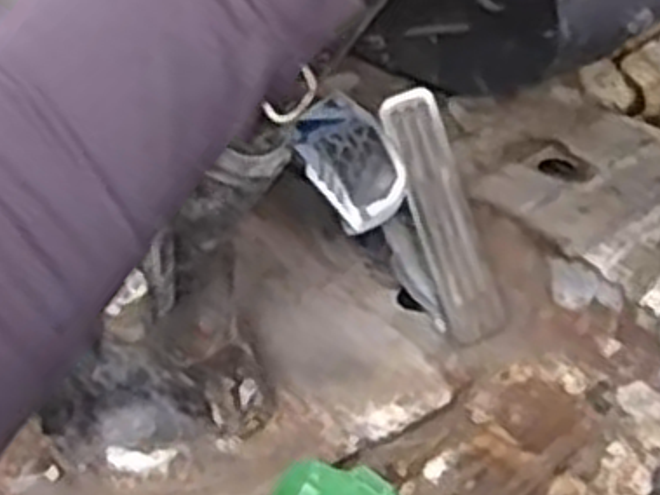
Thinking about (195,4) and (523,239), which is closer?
(195,4)

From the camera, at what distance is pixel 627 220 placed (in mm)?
909

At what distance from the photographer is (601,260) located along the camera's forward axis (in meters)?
0.872

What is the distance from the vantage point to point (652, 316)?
0.843 meters

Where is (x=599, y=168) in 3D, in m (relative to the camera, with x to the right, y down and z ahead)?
(0.211, -0.063, 0.981)

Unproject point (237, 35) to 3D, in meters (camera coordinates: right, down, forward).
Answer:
(-0.020, -0.046, 0.260)

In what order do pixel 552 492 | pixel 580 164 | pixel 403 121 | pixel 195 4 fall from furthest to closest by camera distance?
pixel 580 164 > pixel 403 121 > pixel 552 492 > pixel 195 4

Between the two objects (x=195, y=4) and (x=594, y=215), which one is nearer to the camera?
(x=195, y=4)

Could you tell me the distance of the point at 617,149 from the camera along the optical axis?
1002 millimetres

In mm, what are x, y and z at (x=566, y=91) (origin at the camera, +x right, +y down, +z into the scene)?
(204, -136, 1074)

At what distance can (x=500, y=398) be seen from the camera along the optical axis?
2.728ft

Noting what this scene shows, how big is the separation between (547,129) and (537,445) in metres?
0.320

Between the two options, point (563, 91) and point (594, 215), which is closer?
point (594, 215)

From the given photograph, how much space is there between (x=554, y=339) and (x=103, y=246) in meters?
0.651

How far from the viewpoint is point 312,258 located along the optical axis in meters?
0.920

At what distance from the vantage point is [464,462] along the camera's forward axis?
0.787m

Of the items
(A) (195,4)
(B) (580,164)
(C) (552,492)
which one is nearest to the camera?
(A) (195,4)

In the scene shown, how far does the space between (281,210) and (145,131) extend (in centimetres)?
69.2

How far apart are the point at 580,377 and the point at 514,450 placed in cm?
8.7

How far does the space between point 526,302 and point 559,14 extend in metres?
0.206

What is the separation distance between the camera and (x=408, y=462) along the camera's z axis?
78.0cm

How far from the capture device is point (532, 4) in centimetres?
87.4

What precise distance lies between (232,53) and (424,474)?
55.3 centimetres
